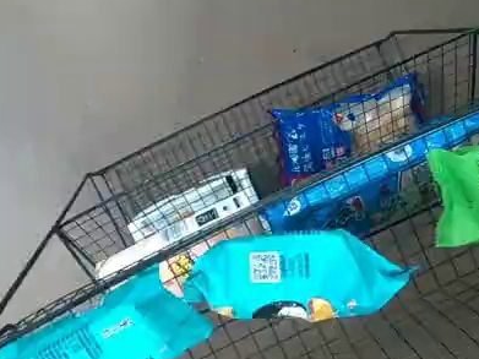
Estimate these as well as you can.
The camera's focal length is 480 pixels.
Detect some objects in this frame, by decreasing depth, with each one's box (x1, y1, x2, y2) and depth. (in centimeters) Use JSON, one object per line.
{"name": "blue snack bag", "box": [272, 72, 423, 185], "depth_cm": 56.8}
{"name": "turquoise snack bag", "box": [184, 229, 413, 322], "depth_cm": 24.4}

